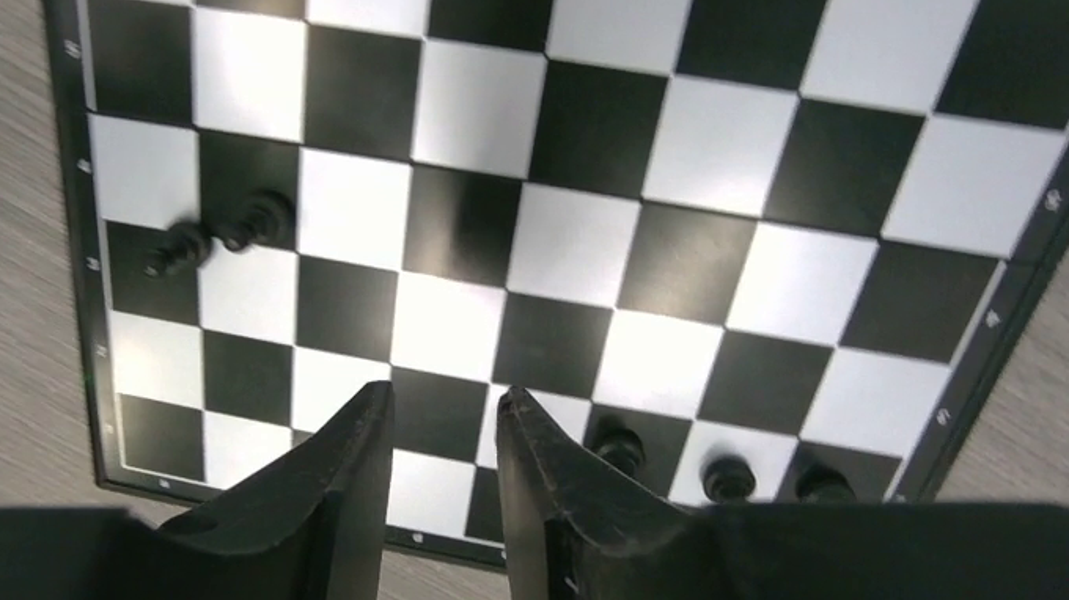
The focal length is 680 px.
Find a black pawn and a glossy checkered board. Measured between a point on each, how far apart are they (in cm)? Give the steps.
Black pawn: at (181, 253), depth ≈ 19.7 cm
Glossy checkered board: at (664, 156), depth ≈ 17.7 cm
Gap in the image plane ≈ 13.6 cm
Depth gap = 19.7 - 17.7 = 2.0 cm
Total distance = √(gap in the image plane² + depth gap²) = √(13.6² + 2.0²) = 13.7 cm
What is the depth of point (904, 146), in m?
0.168
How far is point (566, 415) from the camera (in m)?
0.212
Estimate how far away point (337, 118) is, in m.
0.186
